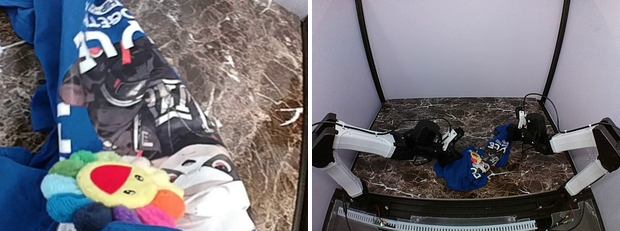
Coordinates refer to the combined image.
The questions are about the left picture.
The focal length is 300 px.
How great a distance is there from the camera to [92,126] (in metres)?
0.186

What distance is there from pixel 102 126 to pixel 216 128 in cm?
13.9

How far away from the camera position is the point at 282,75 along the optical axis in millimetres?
376

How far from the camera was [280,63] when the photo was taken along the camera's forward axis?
0.392 m

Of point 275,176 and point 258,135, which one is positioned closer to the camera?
point 275,176

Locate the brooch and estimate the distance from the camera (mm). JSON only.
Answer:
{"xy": [111, 190], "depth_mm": 130}

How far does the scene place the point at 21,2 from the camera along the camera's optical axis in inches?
11.26

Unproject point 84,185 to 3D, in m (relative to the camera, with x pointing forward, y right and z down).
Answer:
(0.131, -0.031, 0.031)

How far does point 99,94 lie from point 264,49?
0.289 metres

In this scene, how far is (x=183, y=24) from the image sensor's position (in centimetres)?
37.3

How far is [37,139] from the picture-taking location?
22.8 cm

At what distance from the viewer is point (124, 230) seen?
0.105 m

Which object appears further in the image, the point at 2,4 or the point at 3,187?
the point at 2,4

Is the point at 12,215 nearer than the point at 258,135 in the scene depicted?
Yes

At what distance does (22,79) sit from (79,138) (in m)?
0.118

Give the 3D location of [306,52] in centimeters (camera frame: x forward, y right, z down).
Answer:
(44.0, 24.7, -10.5)

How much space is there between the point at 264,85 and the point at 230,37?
8.2cm

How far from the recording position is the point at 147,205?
12.9 cm
